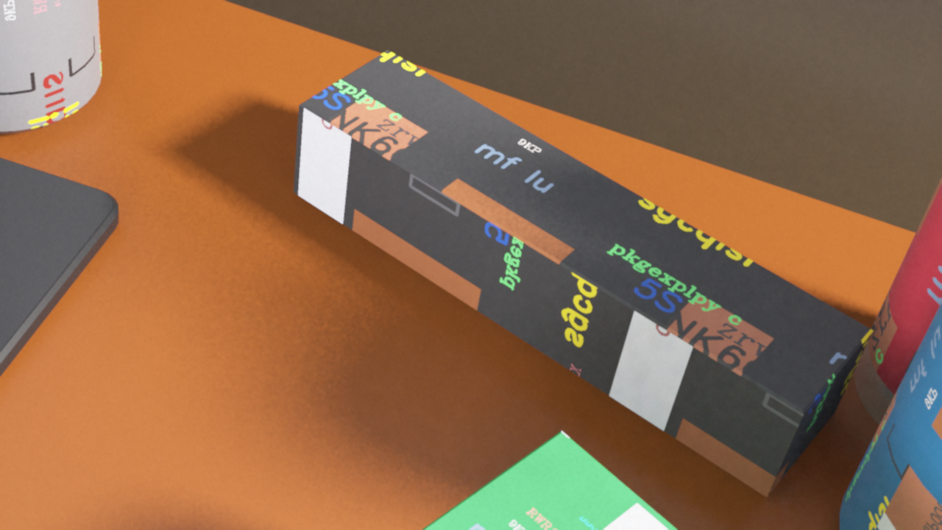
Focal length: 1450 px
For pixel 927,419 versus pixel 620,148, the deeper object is pixel 620,148.
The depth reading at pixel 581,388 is 0.47 metres.
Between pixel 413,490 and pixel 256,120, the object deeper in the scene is pixel 256,120.
